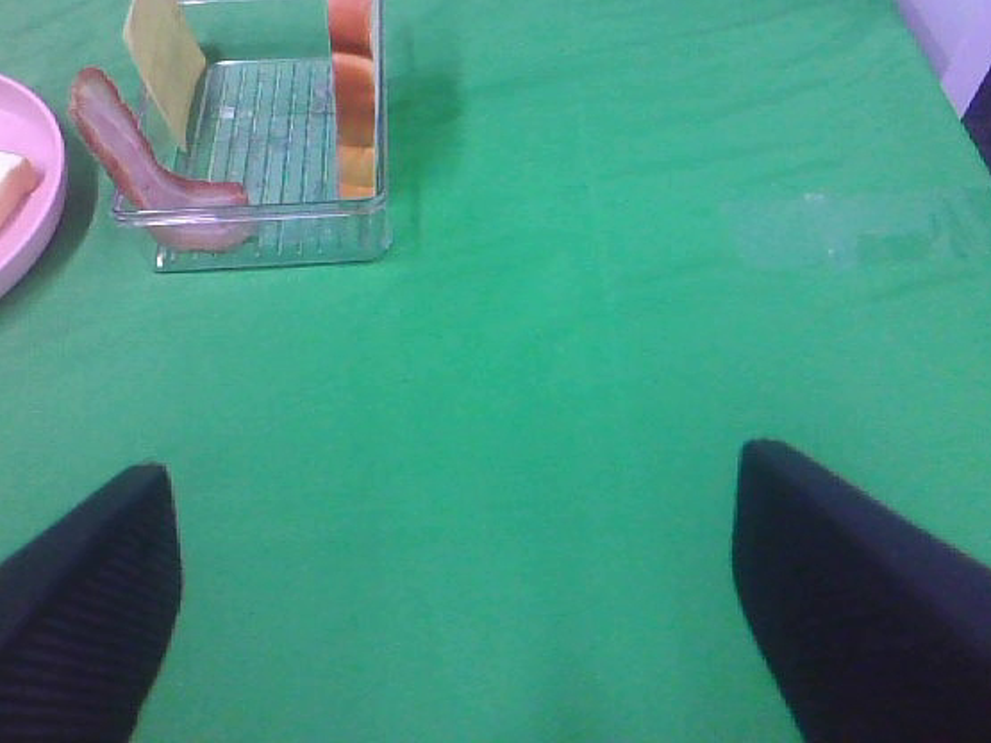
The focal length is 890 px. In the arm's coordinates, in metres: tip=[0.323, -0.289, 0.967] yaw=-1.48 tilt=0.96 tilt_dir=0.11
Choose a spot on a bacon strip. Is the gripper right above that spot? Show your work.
Bacon strip: at (108, 125)
Where the gripper would land: below the image
Error right in the image ≈ -0.156 m
Error up in the image ≈ 0.260 m
Image right, in the arm's axes = (cos(yaw), sin(yaw)) = (cos(-1.48), sin(-1.48)) = (0.091, -0.996)
Image up, in the arm's axes = (-sin(yaw), cos(yaw)) = (0.996, 0.091)
Move = error right × image right + error up × image up = -0.156 × (0.091, -0.996) + 0.260 × (0.996, 0.091) = (0.245, 0.179) m
Goal = tip + move = (0.323, -0.289) + (0.245, 0.179) = (0.568, -0.110) m
Length of the move = √(0.245² + 0.179²) = 0.303 m
Lined up (within 0.02 m)? 0.303 ≥ 0.02, so no
